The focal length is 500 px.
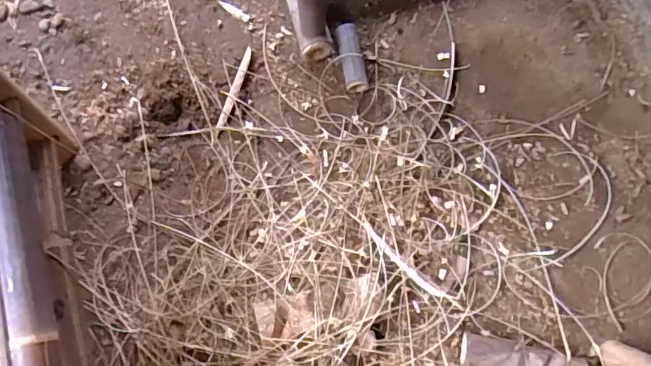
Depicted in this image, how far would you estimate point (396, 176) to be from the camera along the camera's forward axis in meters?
1.271

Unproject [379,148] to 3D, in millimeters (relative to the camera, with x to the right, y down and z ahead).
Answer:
(139, -88, 1288)

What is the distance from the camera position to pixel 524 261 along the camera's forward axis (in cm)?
120.2

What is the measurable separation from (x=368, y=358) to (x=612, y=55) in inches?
39.75

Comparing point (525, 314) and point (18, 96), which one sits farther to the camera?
point (525, 314)

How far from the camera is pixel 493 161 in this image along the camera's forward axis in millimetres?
1280

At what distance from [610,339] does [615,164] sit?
42.8 centimetres

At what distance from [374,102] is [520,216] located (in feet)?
1.534

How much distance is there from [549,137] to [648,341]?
525 millimetres

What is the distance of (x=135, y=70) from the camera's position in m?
1.322

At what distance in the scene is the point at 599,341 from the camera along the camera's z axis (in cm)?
114.8

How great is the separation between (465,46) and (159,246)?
94.8 cm

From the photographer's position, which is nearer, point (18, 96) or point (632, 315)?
point (18, 96)

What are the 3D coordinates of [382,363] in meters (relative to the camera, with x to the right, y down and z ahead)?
(0.128, 0.405, 1.131)

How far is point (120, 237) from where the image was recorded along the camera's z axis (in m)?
1.200

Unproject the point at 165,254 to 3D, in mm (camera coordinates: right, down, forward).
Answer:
(-378, 170, 1187)

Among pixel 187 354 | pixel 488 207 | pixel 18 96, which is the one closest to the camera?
pixel 18 96

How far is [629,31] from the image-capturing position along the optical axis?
4.404 ft

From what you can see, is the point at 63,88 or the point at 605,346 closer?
the point at 605,346

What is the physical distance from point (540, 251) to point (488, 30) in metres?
0.608

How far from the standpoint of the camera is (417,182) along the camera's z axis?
49.68 inches

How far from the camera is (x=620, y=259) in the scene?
1198 millimetres

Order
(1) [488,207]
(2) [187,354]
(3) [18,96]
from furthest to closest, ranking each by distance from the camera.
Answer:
(1) [488,207]
(2) [187,354]
(3) [18,96]
